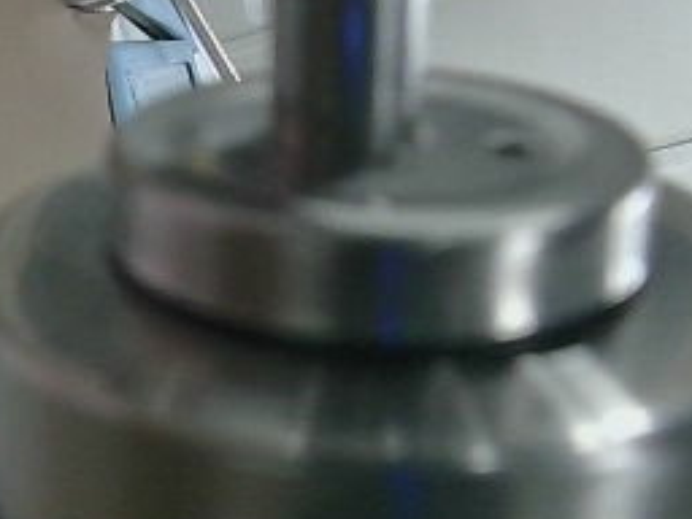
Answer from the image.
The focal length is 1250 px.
Need depth of the spot at pixel x=420, y=150 from the camera. (Unit: cm) Number only.
Answer:
23.0
Let me check the distance from the spot at pixel x=414, y=412 to the spot at pixel x=101, y=447. (Unit: cm) Number only.
Answer:
4.7
Along the viewing direction, how far away is the spot at pixel x=77, y=17 (cm)? Number only.
Answer:
56.8
The spot at pixel x=414, y=412 closer than 38 cm to the lens?
Answer:
yes
Tell me how far into the scene the spot at pixel x=198, y=112 sits, measured from the camera. (Unit: cm) Number only.
Answer:
23.2
How far into the scene is the spot at pixel x=298, y=379, counting from the camera (cm)? Number only.
Answer:
18.9
At what distance from the camera does the spot at pixel x=220, y=312 appear (cm)? Number only.
Answer:
19.8
